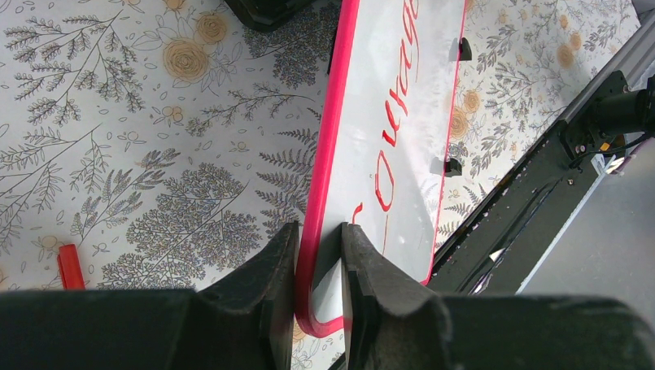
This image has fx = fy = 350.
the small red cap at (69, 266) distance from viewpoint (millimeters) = 278
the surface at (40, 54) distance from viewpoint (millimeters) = 280
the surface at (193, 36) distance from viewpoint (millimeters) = 327
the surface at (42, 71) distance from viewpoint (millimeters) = 281
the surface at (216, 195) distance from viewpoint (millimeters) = 331
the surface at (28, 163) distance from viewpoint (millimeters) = 275
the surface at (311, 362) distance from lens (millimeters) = 365
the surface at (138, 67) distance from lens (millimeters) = 308
